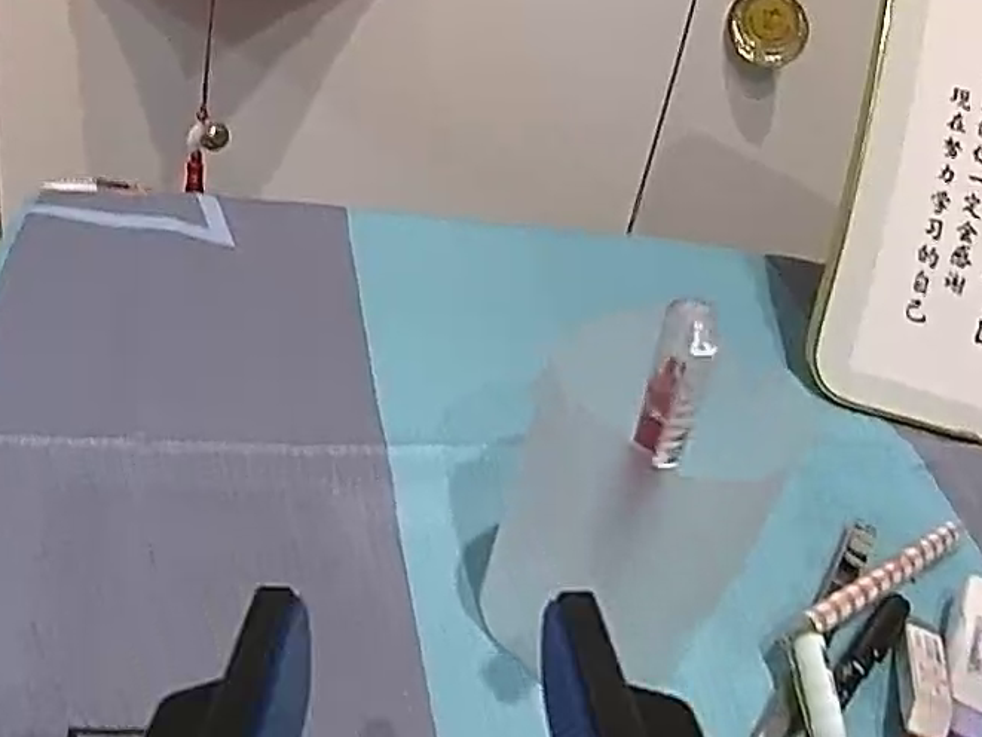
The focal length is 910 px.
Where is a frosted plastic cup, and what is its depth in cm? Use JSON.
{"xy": [618, 528], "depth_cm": 22.0}
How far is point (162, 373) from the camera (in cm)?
34.4
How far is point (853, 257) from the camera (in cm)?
39.9
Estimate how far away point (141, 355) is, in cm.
35.1
